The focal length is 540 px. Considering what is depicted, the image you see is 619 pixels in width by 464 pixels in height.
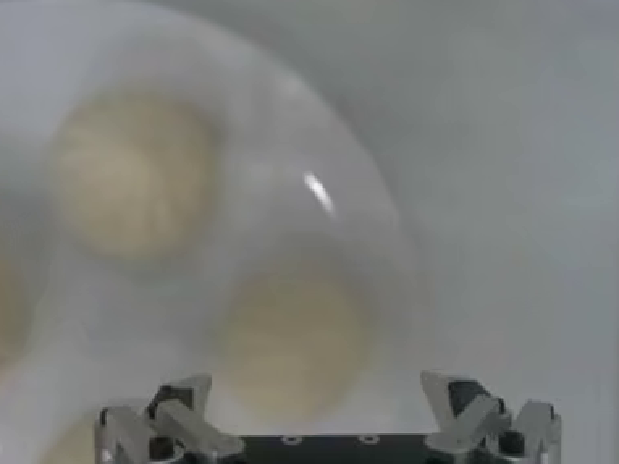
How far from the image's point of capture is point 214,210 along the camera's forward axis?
287 millimetres

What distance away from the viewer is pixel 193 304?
28.0cm

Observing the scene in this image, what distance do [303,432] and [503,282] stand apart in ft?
0.542

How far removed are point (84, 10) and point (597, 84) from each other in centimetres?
34.8

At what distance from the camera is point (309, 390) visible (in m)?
0.298

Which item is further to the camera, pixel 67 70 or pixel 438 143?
pixel 438 143

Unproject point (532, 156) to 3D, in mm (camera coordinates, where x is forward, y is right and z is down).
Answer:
(373, 152, -52)

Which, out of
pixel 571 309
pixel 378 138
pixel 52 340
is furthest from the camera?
pixel 571 309

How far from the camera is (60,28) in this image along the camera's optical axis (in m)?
0.257

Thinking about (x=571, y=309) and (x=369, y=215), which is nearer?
(x=369, y=215)

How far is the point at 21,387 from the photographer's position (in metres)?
0.246

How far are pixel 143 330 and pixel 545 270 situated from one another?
26.7 centimetres

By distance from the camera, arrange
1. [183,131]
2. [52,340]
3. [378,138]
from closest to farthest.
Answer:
[52,340] < [183,131] < [378,138]

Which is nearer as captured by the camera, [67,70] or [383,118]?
[67,70]

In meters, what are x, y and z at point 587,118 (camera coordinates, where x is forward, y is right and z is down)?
(0.394, 0.200, -0.081)

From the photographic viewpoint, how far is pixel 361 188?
0.307 m

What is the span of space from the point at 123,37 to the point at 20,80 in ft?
0.174

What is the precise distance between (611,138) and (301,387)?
0.964 feet

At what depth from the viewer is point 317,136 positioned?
0.296m

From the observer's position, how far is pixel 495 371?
1.138 ft

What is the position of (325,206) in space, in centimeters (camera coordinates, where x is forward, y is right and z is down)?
(30.4, 0.9, -1.4)

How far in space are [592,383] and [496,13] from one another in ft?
0.869

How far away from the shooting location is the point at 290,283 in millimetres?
299
